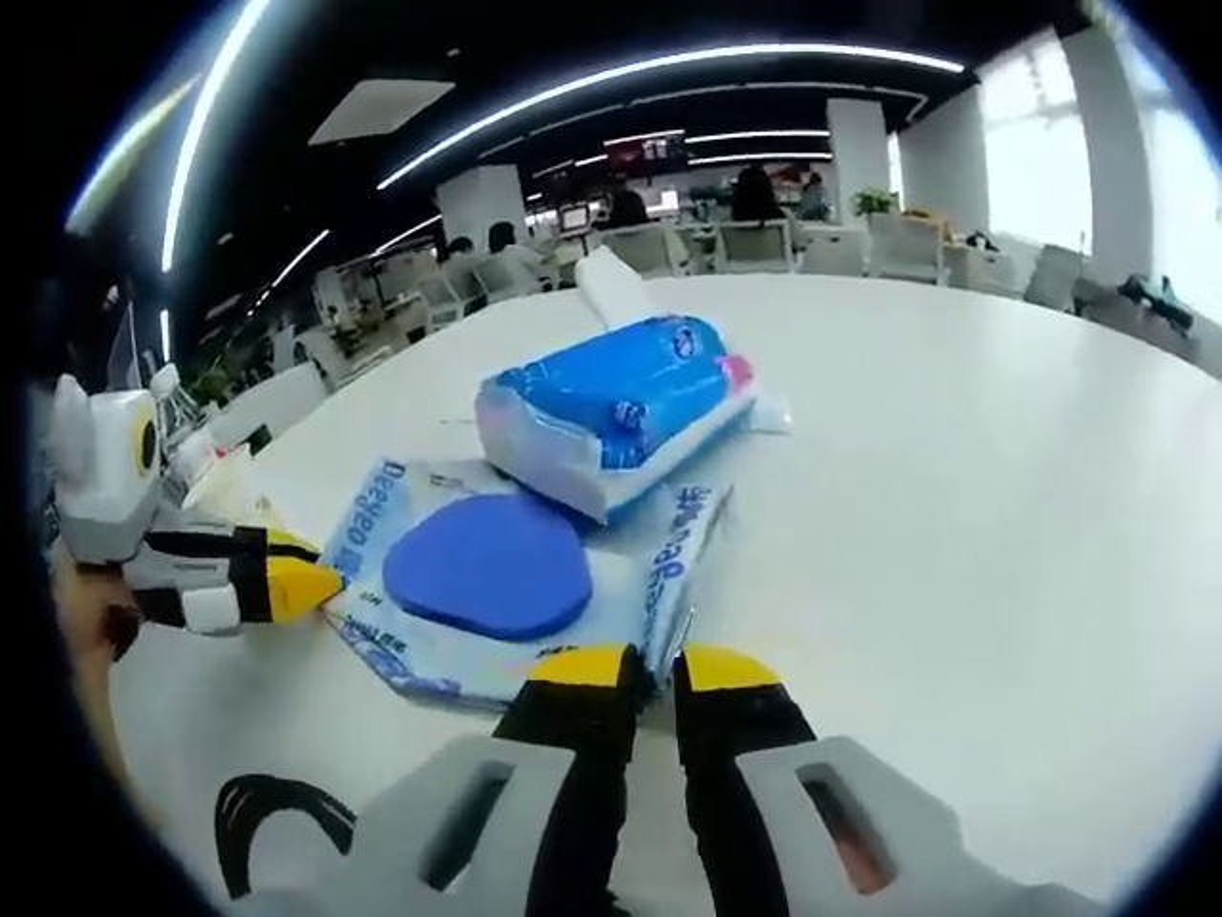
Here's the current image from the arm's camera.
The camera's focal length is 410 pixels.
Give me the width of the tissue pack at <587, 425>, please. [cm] 7.5cm
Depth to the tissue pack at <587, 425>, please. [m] 0.171m
